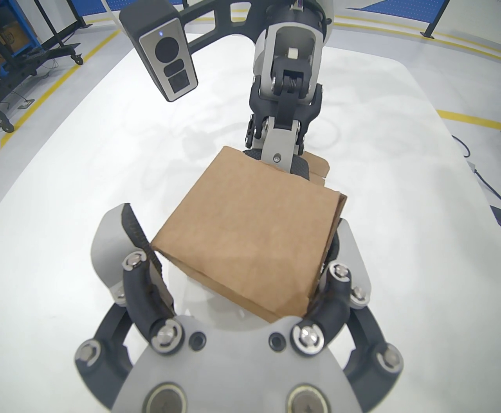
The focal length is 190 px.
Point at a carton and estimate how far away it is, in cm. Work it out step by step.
Pixel: (254, 203)
Edge pixels: (190, 190), (320, 264)
Apparent span = √((320 - 190)² + (264 - 190)²) = 150 px
True span ≈ 8.2 cm
Distance from the camera = focal length × true span / apparent span = 190 × 8.2 / 150 = 10.4 cm
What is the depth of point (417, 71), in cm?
152.1
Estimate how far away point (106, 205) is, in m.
0.194
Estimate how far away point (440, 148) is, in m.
0.252
